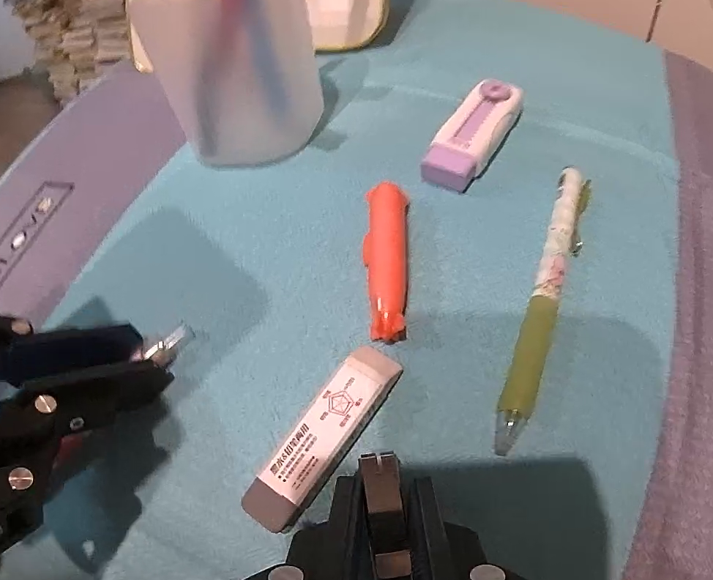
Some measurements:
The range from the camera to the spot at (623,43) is 0.271m.
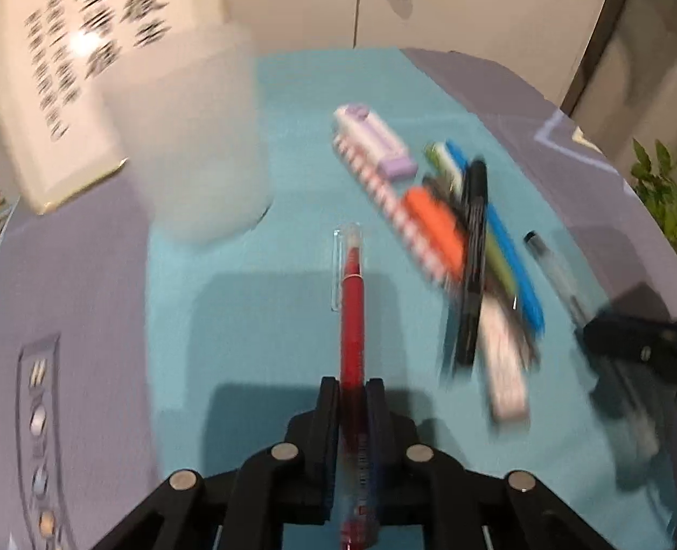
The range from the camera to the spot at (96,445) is 0.104m.
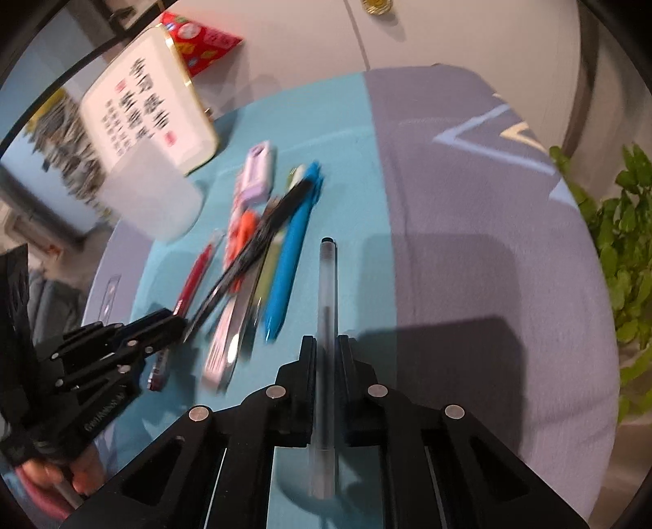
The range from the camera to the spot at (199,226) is 0.222m.
